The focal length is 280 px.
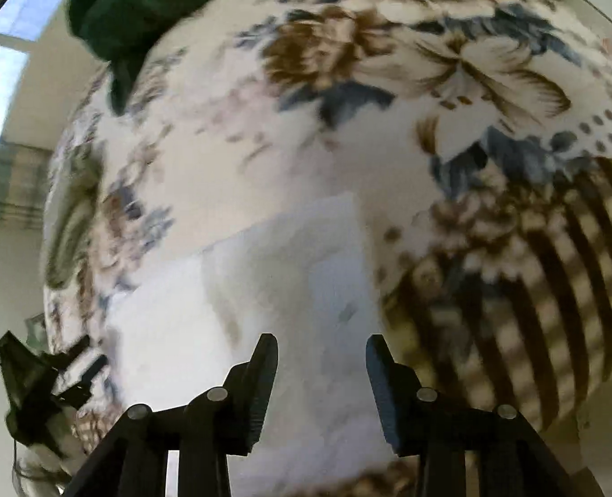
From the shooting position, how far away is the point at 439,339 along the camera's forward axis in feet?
0.540

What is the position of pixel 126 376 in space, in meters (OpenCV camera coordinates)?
(-0.303, 0.203, 0.347)

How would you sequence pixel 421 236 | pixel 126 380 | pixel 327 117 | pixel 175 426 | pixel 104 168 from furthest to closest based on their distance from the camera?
1. pixel 104 168
2. pixel 126 380
3. pixel 327 117
4. pixel 421 236
5. pixel 175 426

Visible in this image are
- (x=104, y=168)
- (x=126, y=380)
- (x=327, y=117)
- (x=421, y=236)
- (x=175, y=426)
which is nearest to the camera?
(x=175, y=426)

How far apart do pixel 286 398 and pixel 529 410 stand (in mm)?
202

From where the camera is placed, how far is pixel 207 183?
0.981ft

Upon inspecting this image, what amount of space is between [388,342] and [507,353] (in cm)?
8.8

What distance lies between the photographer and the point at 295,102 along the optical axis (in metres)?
0.256

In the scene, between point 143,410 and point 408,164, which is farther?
point 408,164

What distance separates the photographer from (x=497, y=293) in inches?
5.91

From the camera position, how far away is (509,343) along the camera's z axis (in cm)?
14.0

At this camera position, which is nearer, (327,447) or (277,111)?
(327,447)

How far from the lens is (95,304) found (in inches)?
16.96

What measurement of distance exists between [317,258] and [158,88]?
1.729ft

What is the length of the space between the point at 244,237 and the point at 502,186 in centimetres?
22.5

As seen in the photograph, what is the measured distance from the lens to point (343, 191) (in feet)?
0.709

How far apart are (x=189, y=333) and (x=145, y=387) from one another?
15.7cm

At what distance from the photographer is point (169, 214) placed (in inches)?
12.97

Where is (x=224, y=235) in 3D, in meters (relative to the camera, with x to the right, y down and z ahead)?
(-0.084, -0.014, 0.272)

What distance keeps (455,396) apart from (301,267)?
156 mm

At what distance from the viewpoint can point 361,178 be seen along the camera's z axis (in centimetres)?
21.1

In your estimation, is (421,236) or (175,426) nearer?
(175,426)

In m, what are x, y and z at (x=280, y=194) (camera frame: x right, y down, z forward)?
(-0.023, -0.049, 0.245)
